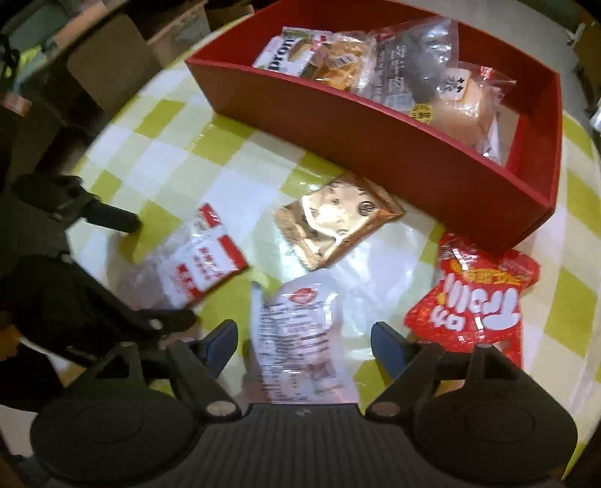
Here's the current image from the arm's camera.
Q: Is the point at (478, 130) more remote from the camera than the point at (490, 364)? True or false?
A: true
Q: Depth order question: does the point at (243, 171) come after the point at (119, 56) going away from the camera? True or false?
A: false
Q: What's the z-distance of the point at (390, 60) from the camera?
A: ~15.9 cm
